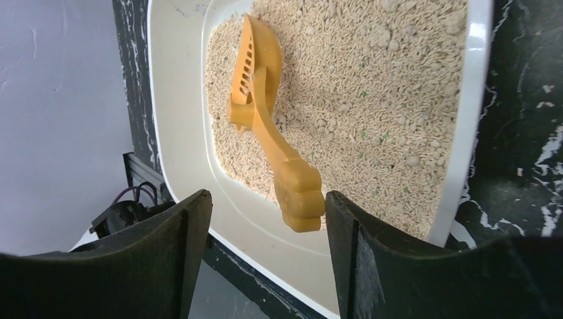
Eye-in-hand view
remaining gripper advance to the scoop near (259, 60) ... 15.3 centimeters
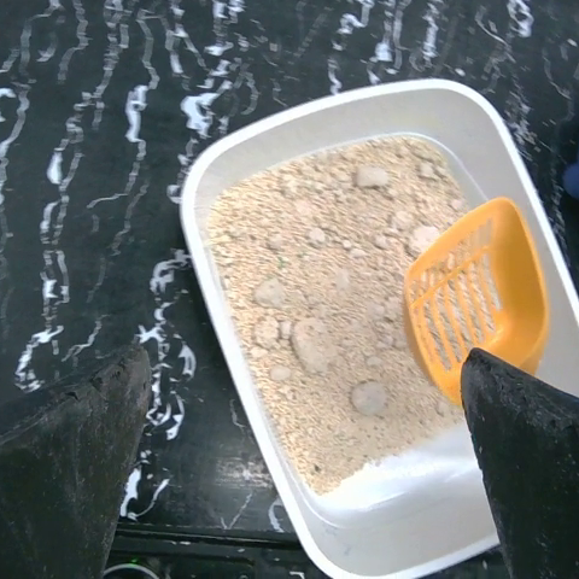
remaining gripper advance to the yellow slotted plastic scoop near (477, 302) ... 13.3 centimeters
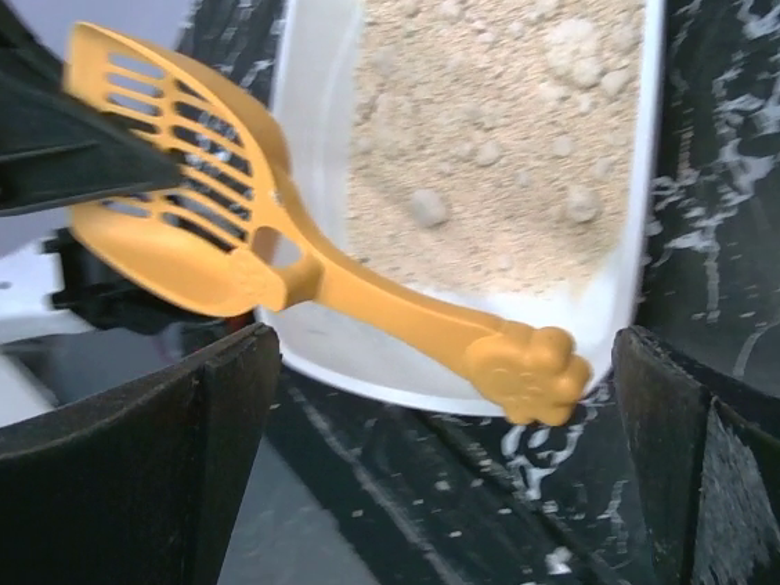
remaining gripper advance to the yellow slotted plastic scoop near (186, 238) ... 10.4 centimeters
